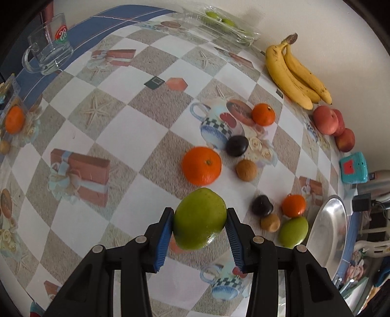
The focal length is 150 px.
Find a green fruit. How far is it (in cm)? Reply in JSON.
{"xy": [199, 220], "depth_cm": 9.4}
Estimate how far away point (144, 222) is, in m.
0.138
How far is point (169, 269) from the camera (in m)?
0.132
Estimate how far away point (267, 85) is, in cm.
23.7
